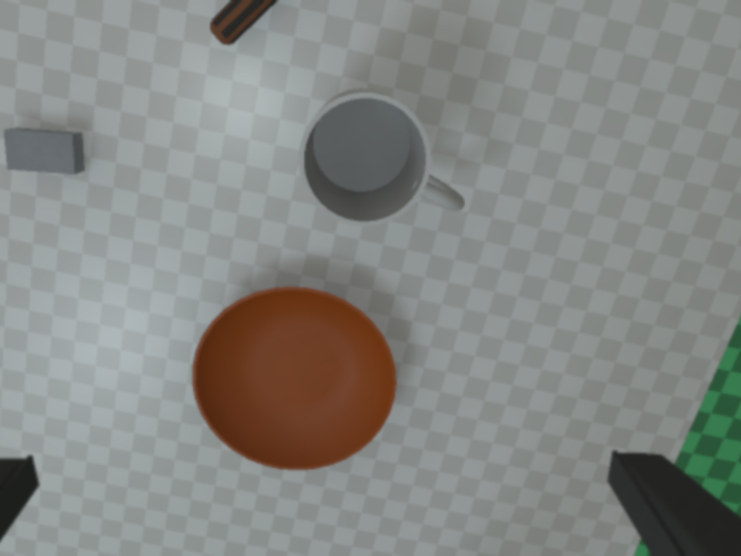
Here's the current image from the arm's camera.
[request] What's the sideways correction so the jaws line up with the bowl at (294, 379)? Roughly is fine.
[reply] 39 mm left
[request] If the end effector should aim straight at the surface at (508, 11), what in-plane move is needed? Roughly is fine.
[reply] 116 mm right; 89 mm up
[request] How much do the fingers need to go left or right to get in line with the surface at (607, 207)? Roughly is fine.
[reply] 203 mm right
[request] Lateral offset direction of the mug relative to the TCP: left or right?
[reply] right
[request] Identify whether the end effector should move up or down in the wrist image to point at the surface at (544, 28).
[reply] up
